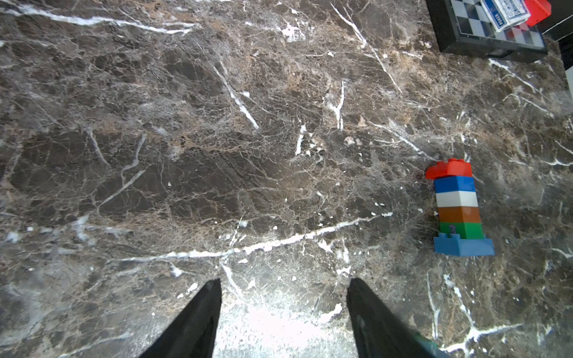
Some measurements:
- As the wrist camera sees it, which direction, left or right, brings the gripper toward contact with the blue brick located at (452, 183)?
= right
- Is the strip of image to the left of the green brick located at (470, 230) wider than the strip to its right?
= yes
- To set a cup down right next to the blue brick located at (452, 183), which side of the image should it go on, right or left?
= right
- Suppose the photo fades out column by column, beginning on the right. Is the green brick located at (470, 230) gone before the middle of the picture?
= yes
